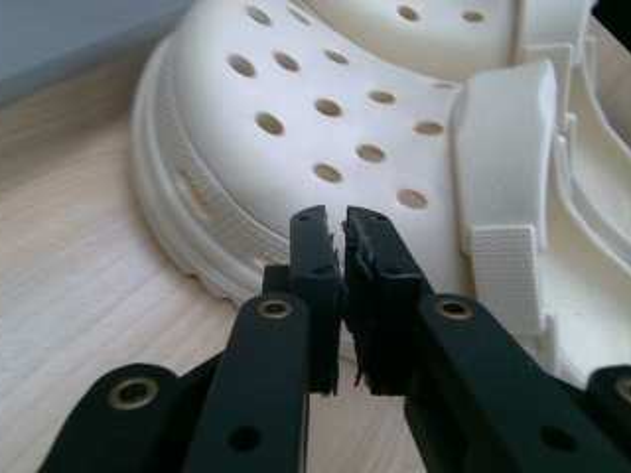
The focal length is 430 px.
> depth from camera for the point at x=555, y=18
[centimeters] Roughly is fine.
It's 17cm away.
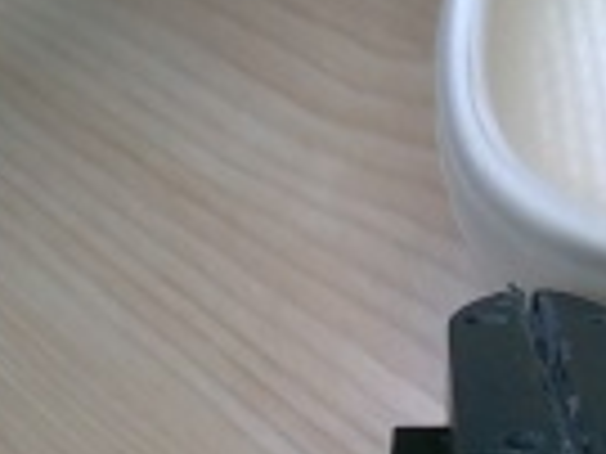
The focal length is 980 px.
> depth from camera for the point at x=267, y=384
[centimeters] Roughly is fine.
It's 17cm away.
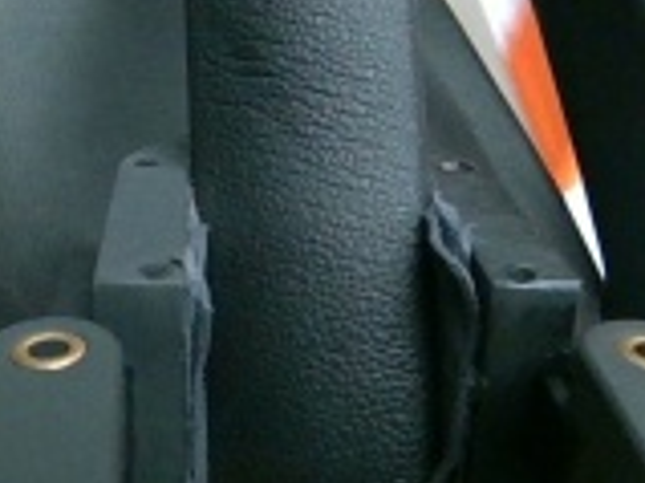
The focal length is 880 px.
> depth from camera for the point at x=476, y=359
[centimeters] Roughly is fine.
It's 8cm away.
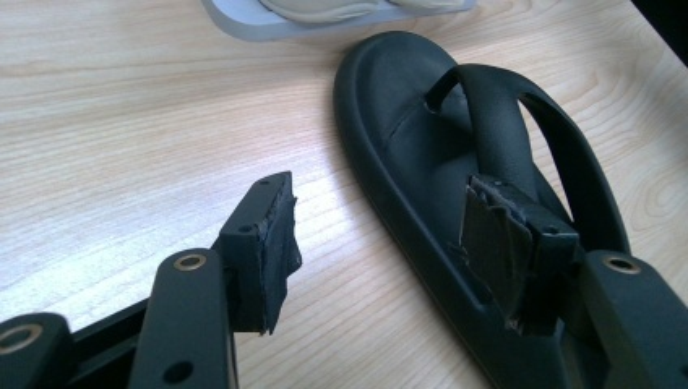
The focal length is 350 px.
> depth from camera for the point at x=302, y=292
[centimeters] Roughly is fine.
It's 16cm away.
